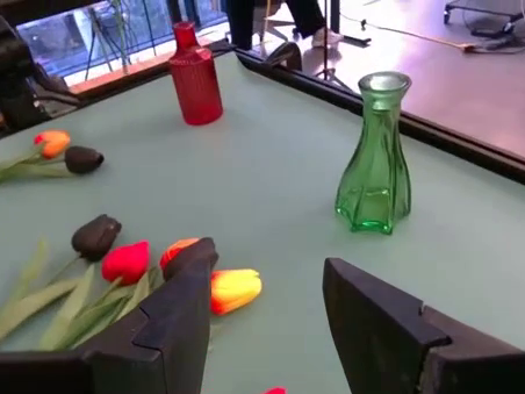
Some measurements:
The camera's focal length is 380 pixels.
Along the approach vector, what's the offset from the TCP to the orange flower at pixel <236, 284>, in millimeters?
approx. 148 mm
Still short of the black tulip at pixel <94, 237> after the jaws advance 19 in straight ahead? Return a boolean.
false
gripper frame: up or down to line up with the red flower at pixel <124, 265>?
down
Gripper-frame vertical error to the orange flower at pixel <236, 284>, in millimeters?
down 96 mm
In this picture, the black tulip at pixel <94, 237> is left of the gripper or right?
left
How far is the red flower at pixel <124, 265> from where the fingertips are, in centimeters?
approx. 23.4 cm
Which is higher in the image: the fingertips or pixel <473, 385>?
the fingertips
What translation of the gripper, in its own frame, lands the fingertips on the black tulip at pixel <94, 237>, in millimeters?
left 144 mm / down 89 mm / forward 215 mm
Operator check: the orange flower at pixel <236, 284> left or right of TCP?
left
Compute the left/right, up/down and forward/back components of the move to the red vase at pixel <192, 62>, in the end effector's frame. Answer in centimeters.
left 7.2 cm / up 6.3 cm / forward 41.4 cm
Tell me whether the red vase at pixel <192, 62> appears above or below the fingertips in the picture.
above
